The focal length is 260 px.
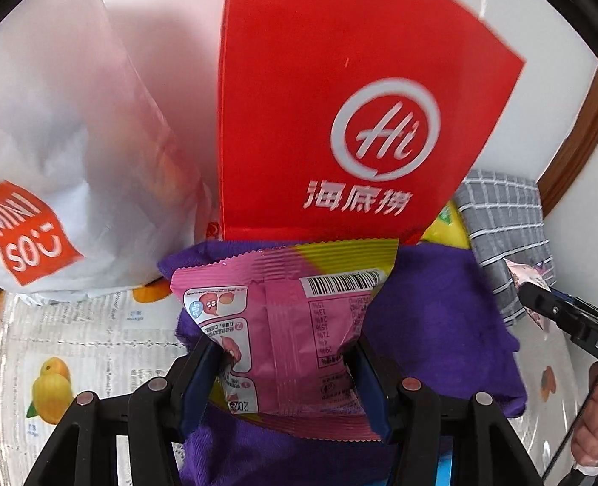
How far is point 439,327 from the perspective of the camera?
9.63 inches

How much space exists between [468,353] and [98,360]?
371 mm

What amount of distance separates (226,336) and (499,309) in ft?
1.079

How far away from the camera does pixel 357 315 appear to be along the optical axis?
0.318ft

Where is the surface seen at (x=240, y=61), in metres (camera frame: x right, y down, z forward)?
(-0.029, -0.096, 0.111)

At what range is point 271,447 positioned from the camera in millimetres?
146

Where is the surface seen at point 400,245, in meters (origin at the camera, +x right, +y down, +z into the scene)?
(0.111, 0.002, 0.270)

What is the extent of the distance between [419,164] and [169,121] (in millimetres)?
232

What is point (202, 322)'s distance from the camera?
9.4cm

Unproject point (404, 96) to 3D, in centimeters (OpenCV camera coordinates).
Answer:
(6.9, -9.6, 14.1)

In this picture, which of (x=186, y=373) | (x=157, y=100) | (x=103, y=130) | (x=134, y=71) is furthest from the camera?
(x=157, y=100)

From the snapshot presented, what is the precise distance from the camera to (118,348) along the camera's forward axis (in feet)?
0.558

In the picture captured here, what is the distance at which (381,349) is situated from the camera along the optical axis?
22.1cm

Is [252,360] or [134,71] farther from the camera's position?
[134,71]

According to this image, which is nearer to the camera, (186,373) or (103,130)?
(186,373)

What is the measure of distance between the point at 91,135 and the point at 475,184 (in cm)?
42.8

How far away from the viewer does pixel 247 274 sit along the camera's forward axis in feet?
0.353

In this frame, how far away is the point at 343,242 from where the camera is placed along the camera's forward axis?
0.370 ft

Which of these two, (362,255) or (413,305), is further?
(413,305)

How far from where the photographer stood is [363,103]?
0.470ft

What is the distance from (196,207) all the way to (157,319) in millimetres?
107

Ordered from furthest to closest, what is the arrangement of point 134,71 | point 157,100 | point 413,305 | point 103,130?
point 413,305 → point 157,100 → point 134,71 → point 103,130

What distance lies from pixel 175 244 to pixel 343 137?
0.156 metres
